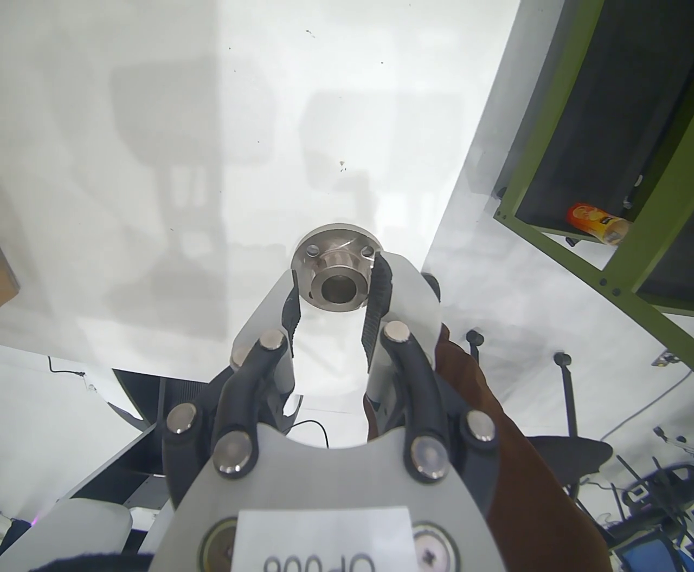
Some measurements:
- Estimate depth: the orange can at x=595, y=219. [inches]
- 23.0 inches
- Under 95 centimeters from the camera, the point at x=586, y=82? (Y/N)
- Y
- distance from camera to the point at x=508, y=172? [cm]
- 69.1 centimeters
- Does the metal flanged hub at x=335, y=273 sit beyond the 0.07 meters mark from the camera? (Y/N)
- Y
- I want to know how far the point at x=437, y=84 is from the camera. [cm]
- 10.7 centimeters
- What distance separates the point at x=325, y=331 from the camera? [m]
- 0.182 meters
